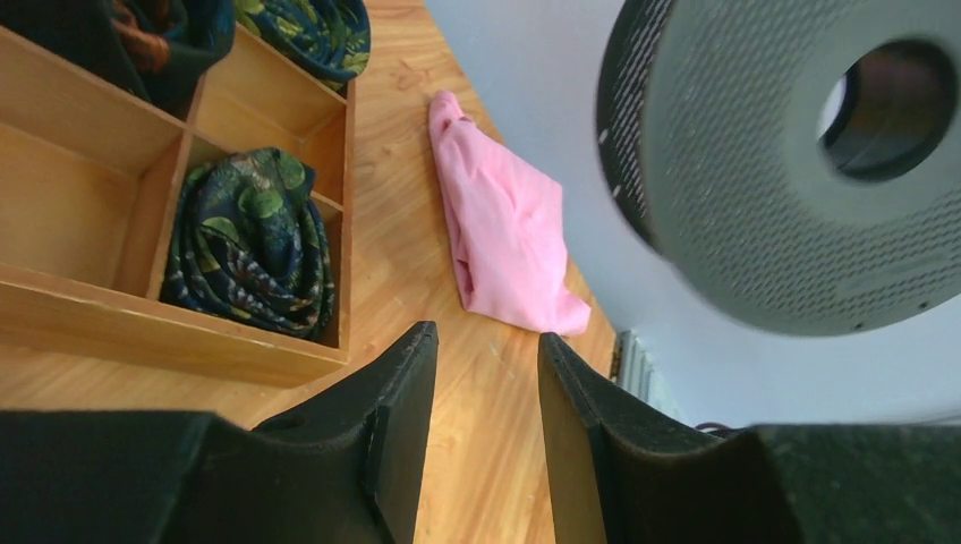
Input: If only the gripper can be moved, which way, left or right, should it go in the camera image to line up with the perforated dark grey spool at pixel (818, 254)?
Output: right
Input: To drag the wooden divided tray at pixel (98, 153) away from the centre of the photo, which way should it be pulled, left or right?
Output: left
